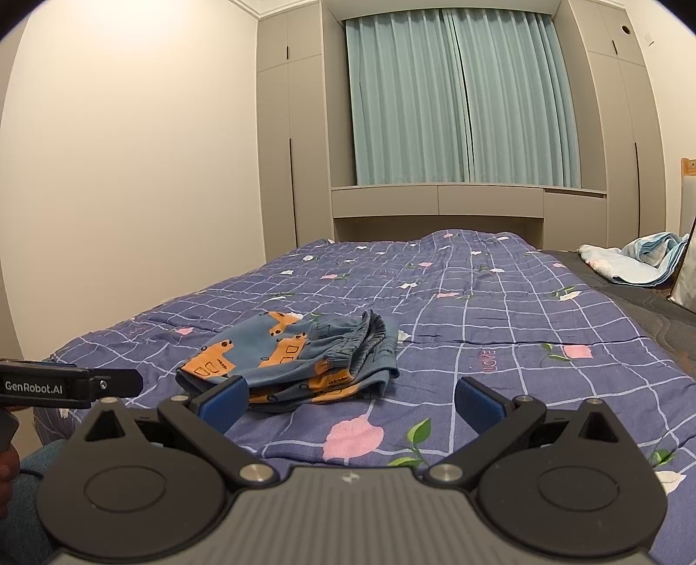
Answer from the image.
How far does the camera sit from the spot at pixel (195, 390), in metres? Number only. 0.309
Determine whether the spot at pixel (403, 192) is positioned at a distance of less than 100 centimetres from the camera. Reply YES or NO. NO
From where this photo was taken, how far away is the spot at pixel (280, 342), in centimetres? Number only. 38.8
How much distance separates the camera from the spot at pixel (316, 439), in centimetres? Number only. 22.2
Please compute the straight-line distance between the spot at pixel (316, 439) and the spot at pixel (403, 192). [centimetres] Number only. 194.9
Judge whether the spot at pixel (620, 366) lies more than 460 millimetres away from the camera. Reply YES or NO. NO
